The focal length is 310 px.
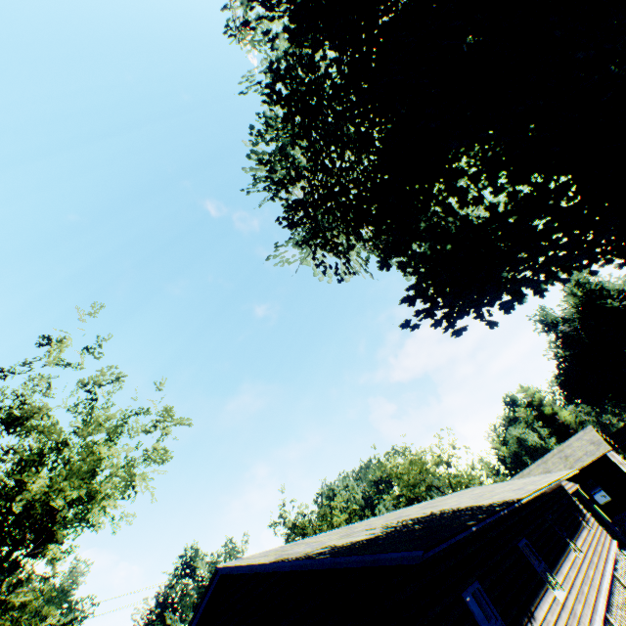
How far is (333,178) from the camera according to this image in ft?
43.9

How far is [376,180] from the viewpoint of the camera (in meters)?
13.0

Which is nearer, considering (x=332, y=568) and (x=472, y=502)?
(x=332, y=568)

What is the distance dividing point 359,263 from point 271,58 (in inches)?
496

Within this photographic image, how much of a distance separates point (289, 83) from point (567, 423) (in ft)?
296

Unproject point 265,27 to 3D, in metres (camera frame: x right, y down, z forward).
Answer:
(-2.61, -15.69, 17.22)

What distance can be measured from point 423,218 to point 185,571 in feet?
287

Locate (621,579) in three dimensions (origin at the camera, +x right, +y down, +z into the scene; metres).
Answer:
(14.03, 12.12, 14.23)

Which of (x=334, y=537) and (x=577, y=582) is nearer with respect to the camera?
(x=334, y=537)

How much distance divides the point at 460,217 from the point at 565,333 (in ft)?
253

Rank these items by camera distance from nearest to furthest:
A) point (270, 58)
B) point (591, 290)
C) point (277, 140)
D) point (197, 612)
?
point (197, 612), point (277, 140), point (270, 58), point (591, 290)

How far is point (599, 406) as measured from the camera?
70.6 meters

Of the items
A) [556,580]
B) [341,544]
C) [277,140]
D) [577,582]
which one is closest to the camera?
[341,544]

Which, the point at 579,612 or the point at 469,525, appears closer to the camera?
the point at 469,525

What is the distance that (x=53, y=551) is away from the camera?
11.6 m

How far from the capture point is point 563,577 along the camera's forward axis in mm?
10773

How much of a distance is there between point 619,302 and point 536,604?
238 ft

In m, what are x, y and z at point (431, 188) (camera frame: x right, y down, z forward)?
(4.35, -4.56, 11.45)

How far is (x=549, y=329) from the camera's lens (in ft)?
230

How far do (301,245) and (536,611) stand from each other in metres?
15.6

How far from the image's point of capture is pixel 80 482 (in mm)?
11547

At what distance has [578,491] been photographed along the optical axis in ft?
73.3

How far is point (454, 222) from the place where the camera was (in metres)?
14.2
